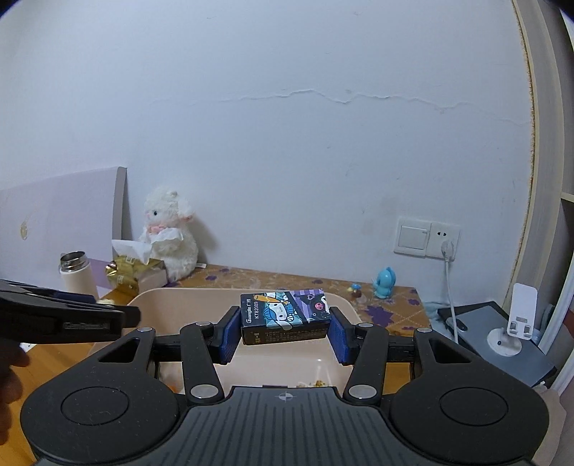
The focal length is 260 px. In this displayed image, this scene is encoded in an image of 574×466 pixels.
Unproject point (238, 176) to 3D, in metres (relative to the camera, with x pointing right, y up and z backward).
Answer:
(-0.116, 0.188, -0.643)

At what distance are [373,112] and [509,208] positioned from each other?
43.6 centimetres

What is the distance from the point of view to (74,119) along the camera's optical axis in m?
0.68

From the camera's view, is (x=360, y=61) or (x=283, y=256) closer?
(x=360, y=61)

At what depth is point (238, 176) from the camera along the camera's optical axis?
0.64 metres

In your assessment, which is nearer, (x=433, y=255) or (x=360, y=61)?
(x=360, y=61)

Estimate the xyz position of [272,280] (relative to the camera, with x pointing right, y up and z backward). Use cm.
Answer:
(-3.0, -7.2, -66.2)

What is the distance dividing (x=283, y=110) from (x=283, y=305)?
0.56 meters

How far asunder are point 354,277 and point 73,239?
93.9 cm

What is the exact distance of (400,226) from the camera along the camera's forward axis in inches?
23.57

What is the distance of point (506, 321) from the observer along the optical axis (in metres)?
0.49

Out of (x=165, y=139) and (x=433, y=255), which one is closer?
(x=433, y=255)

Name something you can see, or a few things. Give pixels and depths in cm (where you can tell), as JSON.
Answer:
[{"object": "bin", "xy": [179, 292], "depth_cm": 35.7}, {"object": "small cartoon-printed box", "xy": [285, 313], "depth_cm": 12.9}, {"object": "white phone stand", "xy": [516, 318]}]

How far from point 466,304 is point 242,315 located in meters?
0.74

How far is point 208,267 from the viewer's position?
28.24 inches

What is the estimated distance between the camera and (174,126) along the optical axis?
24.77 inches

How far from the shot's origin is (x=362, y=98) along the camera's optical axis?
52.0 cm

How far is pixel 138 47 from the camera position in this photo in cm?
55.7
